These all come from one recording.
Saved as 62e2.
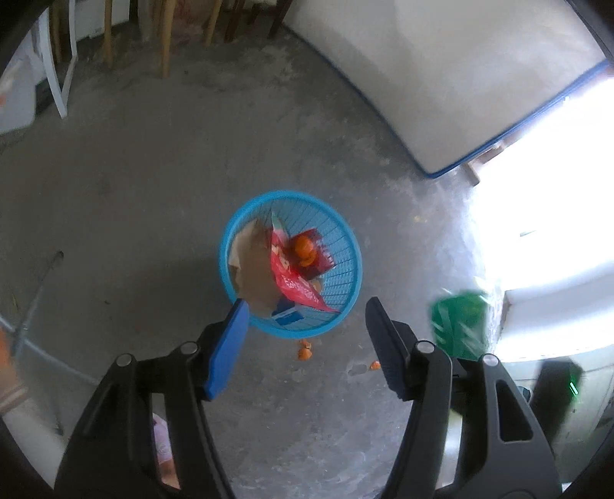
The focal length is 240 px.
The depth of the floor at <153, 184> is 52.4 cm.
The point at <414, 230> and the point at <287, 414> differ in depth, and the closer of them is the point at <287, 414>.
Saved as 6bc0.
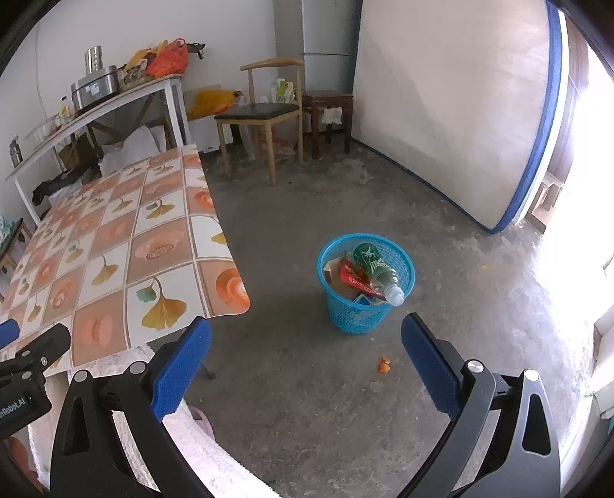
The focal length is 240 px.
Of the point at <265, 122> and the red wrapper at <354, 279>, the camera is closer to the red wrapper at <354, 279>.
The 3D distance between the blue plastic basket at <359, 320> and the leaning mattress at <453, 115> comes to 124.5 cm.
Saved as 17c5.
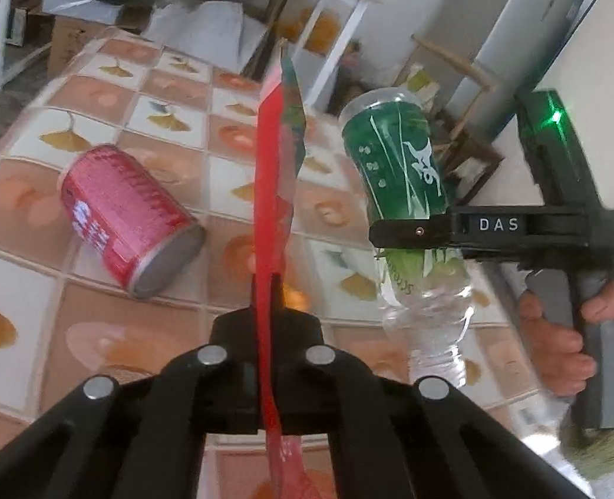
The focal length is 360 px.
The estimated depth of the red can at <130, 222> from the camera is 18.5 cm.
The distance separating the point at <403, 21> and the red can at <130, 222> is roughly 257.3 cm.
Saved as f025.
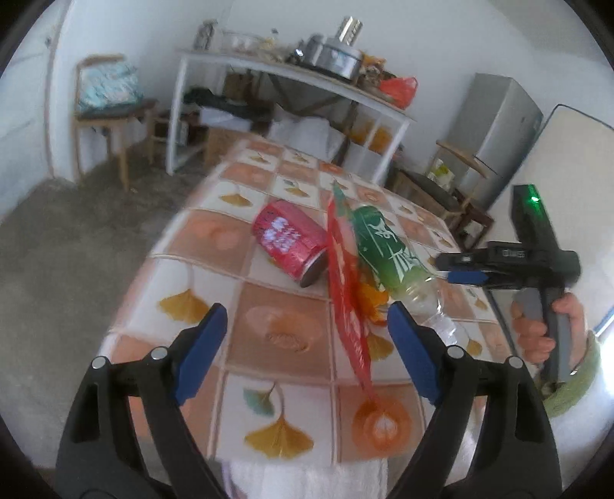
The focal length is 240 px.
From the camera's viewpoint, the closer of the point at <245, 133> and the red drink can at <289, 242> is the red drink can at <289, 242>.
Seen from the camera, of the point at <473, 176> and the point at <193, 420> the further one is the point at <473, 176>.
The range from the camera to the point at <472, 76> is 152.1 cm.
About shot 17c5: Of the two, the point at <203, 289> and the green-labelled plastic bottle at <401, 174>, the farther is the point at <203, 289>.
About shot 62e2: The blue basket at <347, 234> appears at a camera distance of 44.7 cm.
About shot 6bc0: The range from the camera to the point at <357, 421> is 46.9 cm.
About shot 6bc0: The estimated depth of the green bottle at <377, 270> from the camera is 52.4 cm.
